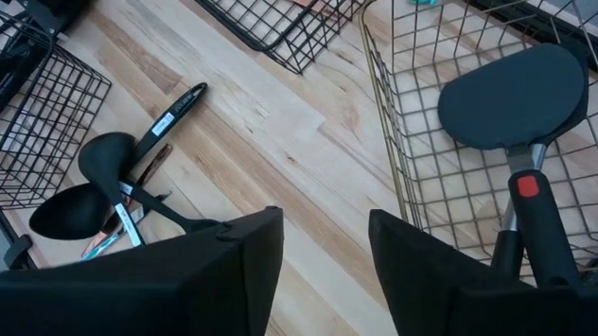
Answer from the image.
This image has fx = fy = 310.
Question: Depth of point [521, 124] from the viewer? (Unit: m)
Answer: 0.297 meters.

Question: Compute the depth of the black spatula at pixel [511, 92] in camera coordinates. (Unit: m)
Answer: 0.312 meters.

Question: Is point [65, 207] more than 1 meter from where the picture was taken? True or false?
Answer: False.

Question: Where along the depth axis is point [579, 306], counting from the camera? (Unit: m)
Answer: 0.035 meters.

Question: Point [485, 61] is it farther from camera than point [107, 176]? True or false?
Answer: False.

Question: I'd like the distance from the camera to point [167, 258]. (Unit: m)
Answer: 0.052 meters.

